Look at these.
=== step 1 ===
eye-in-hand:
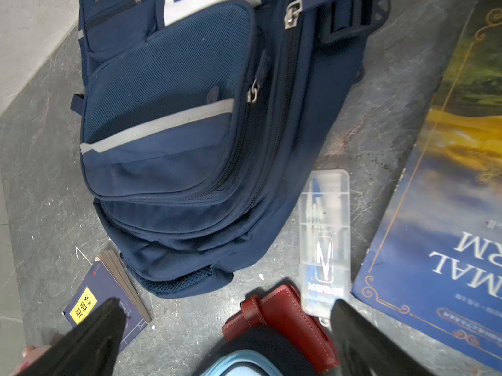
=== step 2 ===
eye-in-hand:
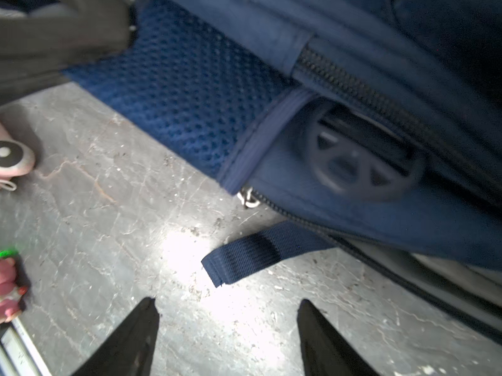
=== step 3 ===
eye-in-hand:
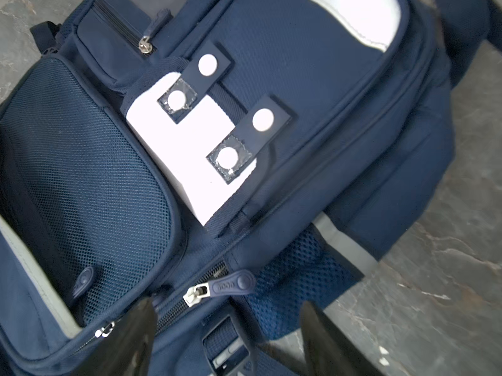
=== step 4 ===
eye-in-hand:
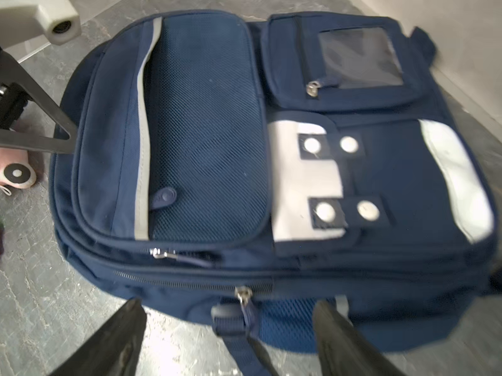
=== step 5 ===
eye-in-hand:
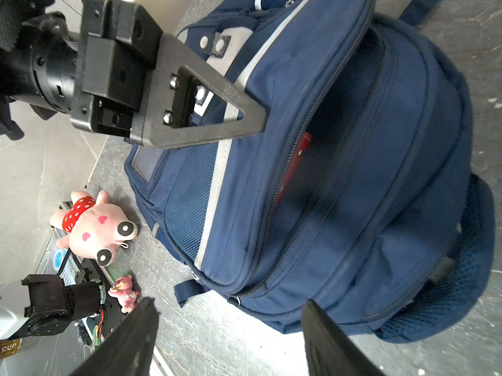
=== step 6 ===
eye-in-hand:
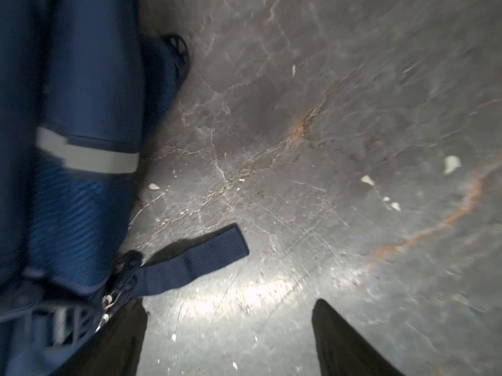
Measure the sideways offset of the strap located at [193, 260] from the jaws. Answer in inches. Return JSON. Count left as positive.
{"left_in": 1.1}
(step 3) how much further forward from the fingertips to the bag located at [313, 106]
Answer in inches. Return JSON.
{"answer_in": 3.1}
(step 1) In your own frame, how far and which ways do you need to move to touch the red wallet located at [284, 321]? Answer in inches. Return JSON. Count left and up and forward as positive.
{"left_in": -2.4, "up_in": -5.2, "forward_in": 3.0}
